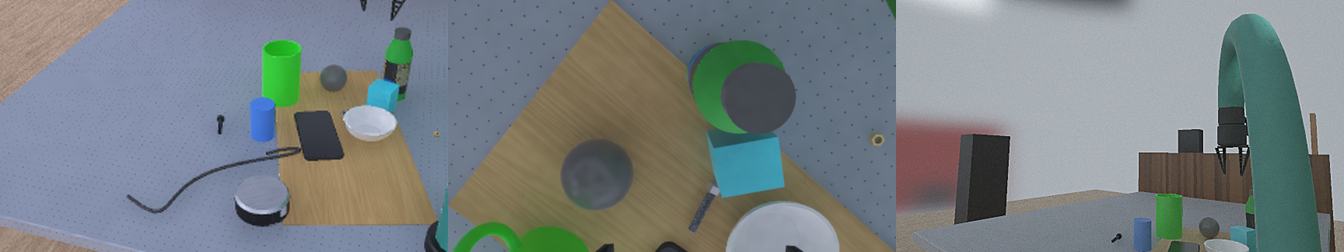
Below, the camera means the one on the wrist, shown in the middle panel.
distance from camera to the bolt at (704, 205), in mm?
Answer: ~303 mm
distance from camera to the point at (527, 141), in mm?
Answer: ~300 mm
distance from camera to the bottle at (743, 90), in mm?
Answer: ~148 mm
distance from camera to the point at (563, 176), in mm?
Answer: ~257 mm
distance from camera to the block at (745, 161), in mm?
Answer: ~247 mm
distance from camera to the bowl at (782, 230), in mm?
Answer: ~313 mm
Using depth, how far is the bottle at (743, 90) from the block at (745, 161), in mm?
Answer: ~110 mm
